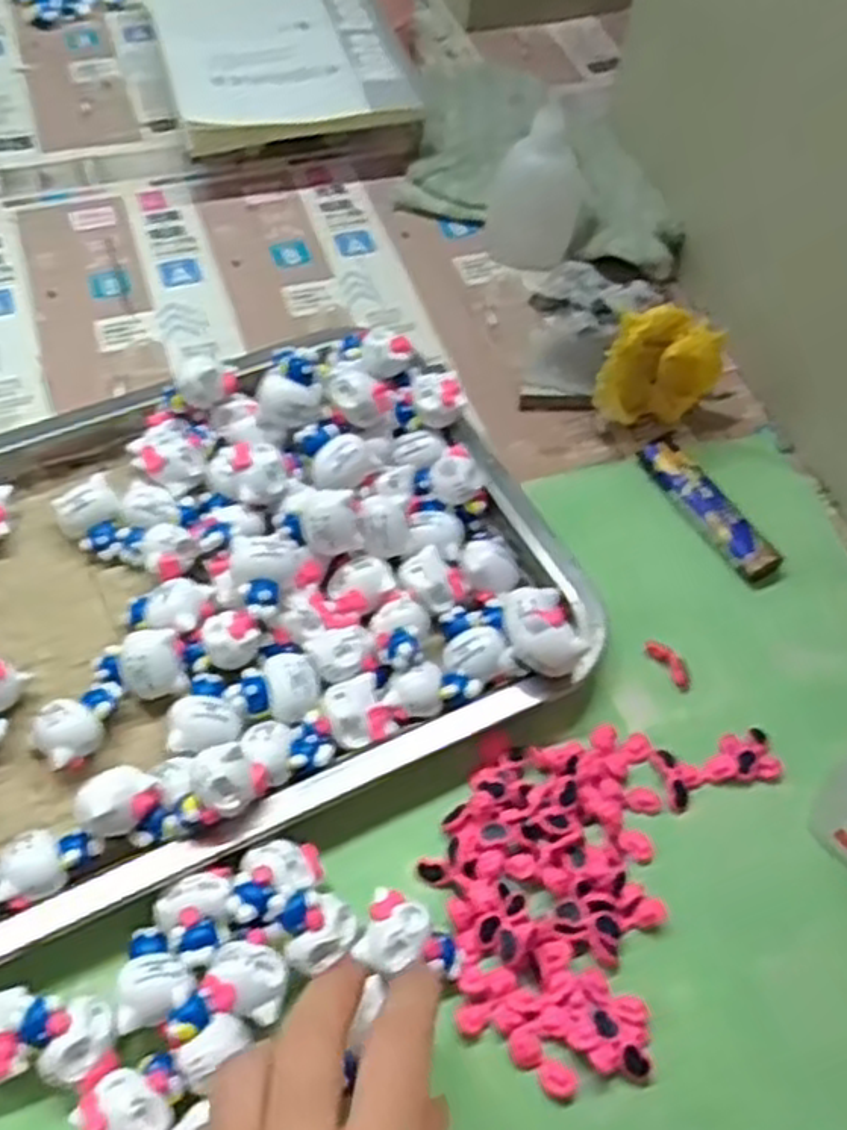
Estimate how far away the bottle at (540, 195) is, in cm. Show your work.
Edges: (553, 100), (524, 271)
True span ≈ 8.9 cm
Apparent span = √((553 − 524)² + (271 − 100)²) = 173 px
Focal length ≈ 990 px
Depth = focal length × true span / apparent span = 990 × 8.9 / 173 = 50.9 cm
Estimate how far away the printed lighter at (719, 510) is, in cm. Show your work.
Edges: (645, 442), (770, 576)
True span ≈ 8.1 cm
Apparent span = √((770 − 645)² + (576 − 442)²) = 183 px
Depth = focal length × true span / apparent span = 990 × 8.1 / 183 = 43.8 cm
